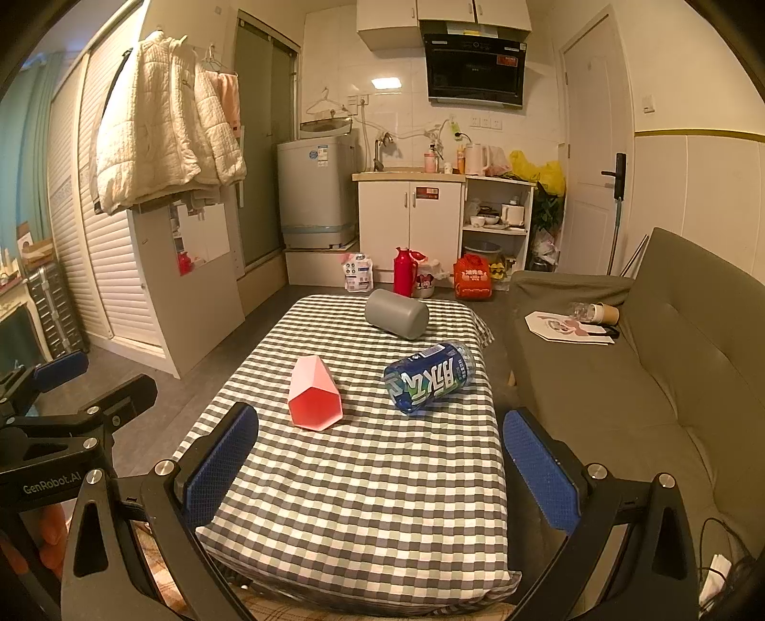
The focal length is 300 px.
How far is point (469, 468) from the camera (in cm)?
28.6
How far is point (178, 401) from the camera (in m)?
1.032
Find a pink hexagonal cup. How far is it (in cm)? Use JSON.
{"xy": [314, 404], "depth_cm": 33.0}
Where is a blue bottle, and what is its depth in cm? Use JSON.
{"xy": [436, 371], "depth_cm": 35.7}
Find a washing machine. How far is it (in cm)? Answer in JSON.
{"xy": [317, 165], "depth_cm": 173.1}
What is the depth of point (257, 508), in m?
0.241
